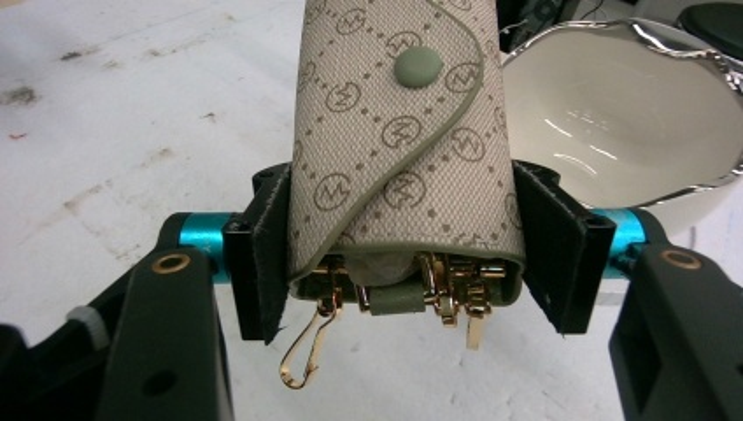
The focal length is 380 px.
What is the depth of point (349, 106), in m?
0.090
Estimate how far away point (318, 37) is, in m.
0.099
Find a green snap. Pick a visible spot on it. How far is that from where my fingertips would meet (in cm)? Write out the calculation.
Where the fingertips would meet: at (401, 232), depth ≈ 11.2 cm
Green snap: at (419, 64), depth ≈ 8.7 cm
Forward = object depth − fingertip depth = 8.7 − 11.2 = -2.5 cm
Right of the fingertips ≈ 0.2 cm
Down from the fingertips ≈ -4.0 cm
Straight-line distance = √(forward² + right² + down²) = √((-2.5)² + 0.2² + (-4.0)²) = 4.7 cm
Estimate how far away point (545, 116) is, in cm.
26.3
